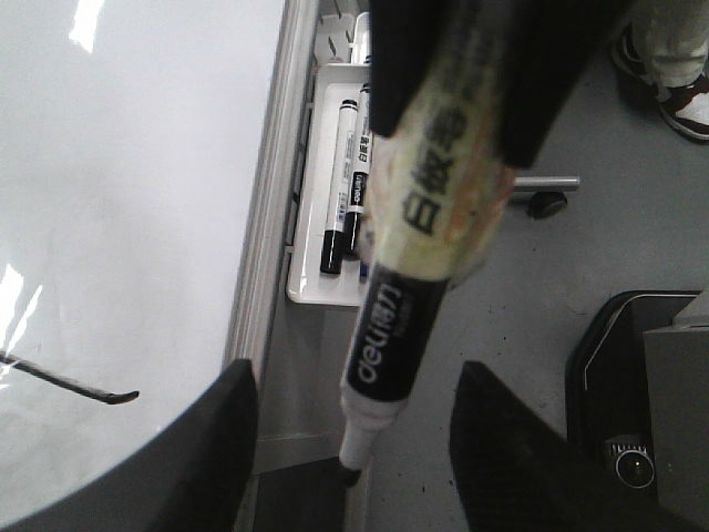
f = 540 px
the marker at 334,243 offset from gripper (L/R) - 0.01 m to the left.
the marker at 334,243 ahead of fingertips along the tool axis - 0.29 m.
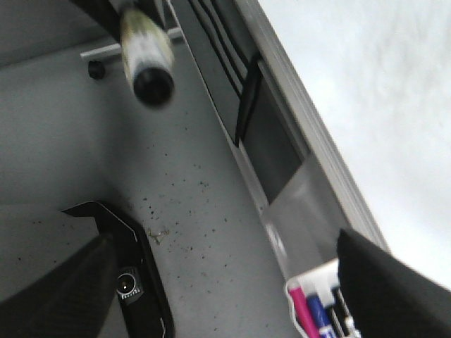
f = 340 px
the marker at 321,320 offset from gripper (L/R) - 0.10 m to the right.
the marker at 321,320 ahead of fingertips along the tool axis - 0.19 m.
